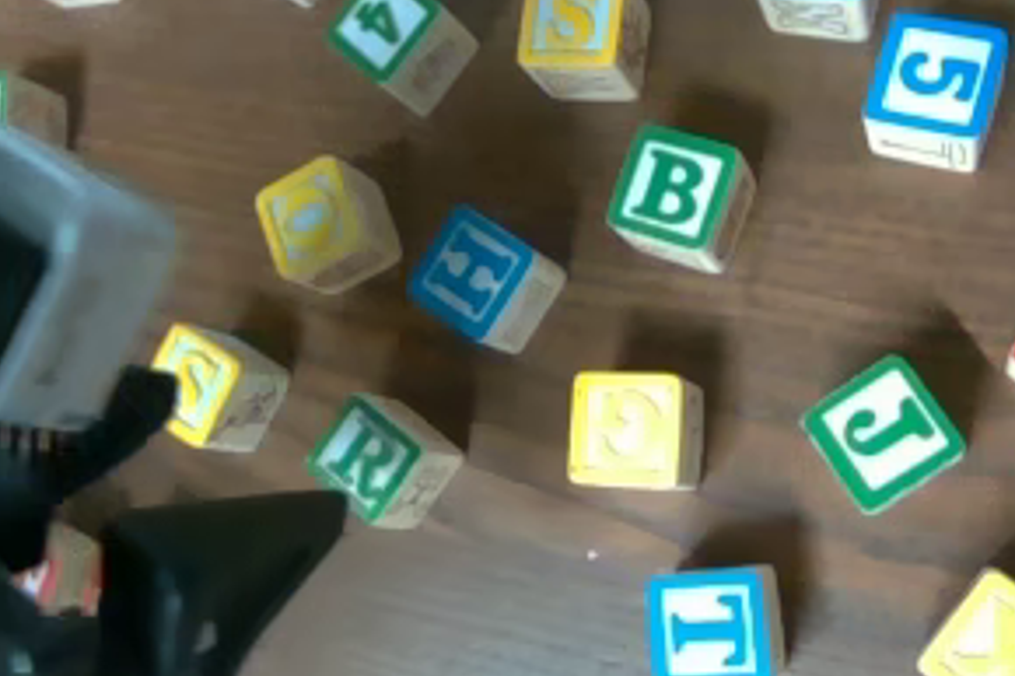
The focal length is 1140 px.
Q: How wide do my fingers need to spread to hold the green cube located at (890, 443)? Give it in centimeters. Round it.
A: 3
